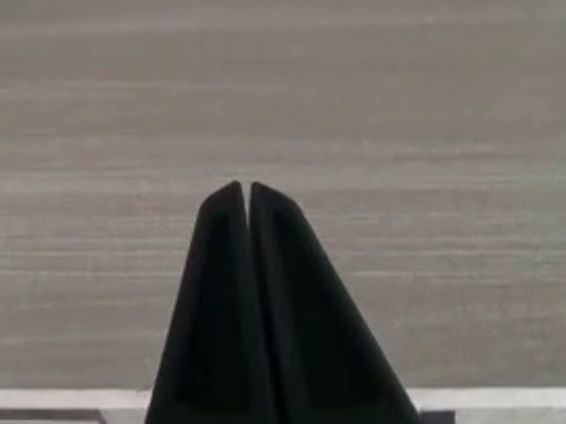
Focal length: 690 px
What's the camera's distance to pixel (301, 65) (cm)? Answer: 47.6 cm.
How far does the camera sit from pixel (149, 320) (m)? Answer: 0.357 m.
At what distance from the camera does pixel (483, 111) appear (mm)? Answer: 468 mm.
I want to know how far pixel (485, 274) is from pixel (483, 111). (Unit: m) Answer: 0.122 m.
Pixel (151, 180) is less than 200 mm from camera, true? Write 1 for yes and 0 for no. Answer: 0
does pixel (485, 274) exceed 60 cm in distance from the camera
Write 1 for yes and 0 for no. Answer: 0
